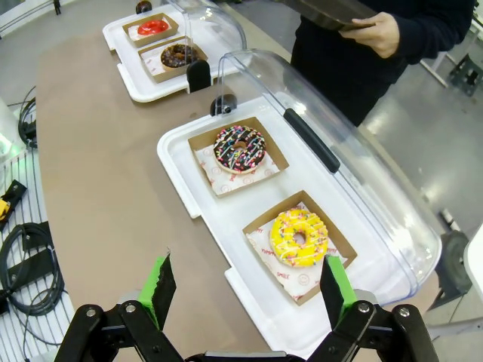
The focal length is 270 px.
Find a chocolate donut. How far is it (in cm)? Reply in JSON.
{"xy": [176, 56], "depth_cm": 60.7}
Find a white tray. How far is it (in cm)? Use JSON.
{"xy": [292, 328], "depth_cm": 36.9}
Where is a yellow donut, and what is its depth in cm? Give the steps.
Location: (294, 222)
Endpoints: (270, 237), (327, 237)
Apparent size = 327 - 270 = 57 px
True size ≈ 9.0 cm
Depth = focal length · true size / apparent size = 270 · 9.0 / 57 = 42.6 cm
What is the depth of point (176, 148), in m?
0.496
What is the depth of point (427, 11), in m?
0.355
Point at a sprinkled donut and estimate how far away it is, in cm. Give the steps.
Location: (238, 147)
Endpoints: (215, 139), (262, 159)
Apparent size = √((262 - 215)² + (159 - 139)²) = 51 px
True size ≈ 9.0 cm
Depth = focal length · true size / apparent size = 270 · 9.0 / 51 = 47.6 cm
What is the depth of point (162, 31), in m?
0.673
